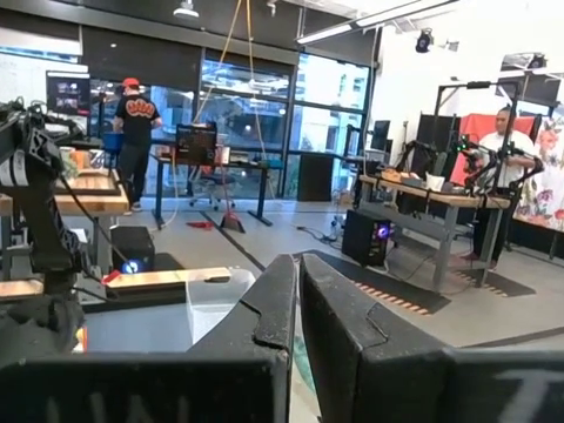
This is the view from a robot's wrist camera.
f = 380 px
From where the picture was taken, pixel [523, 286] is about 11.4 ft away.
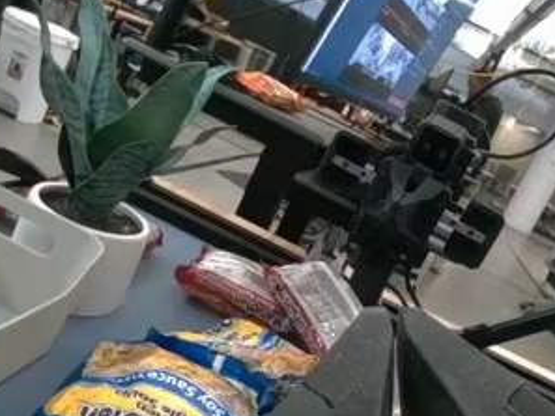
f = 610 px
From where the picture was taken, pixel [0, 258] is about 1.5 ft away.
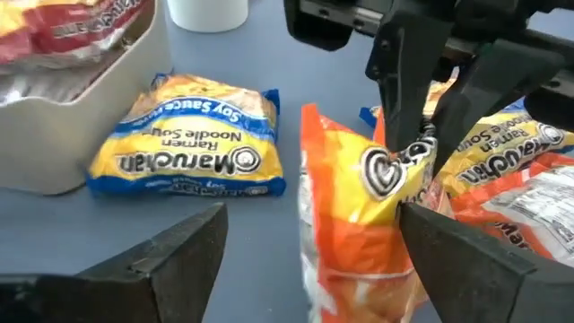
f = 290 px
From where the picture was taken, pixel [360, 145] is about 0.4 ft away.
